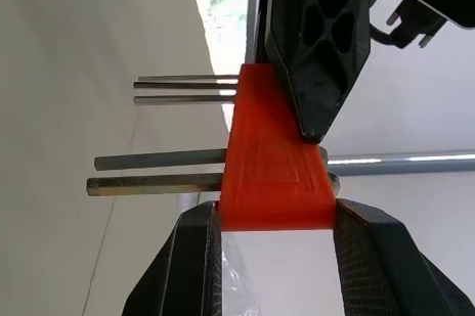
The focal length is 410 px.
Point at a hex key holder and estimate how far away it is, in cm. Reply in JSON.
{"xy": [274, 165], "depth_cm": 10.6}
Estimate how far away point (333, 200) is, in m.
0.098
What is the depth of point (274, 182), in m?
0.101
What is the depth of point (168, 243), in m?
0.079
